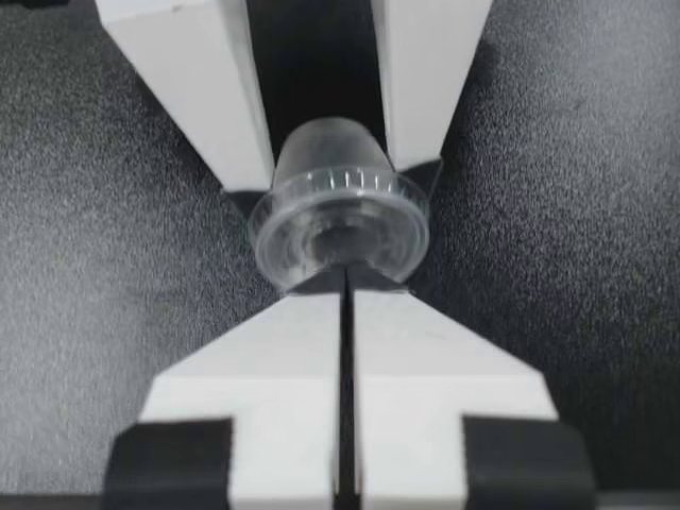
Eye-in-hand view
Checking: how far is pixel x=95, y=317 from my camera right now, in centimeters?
The depth is 18.9 centimeters.

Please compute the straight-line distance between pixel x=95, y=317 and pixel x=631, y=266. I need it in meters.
About 0.148 meters apart.

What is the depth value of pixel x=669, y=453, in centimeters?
About 17.0 centimeters.

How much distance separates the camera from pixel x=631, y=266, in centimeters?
About 18.2 centimeters from the camera.

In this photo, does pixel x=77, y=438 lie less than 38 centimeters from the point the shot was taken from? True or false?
True.

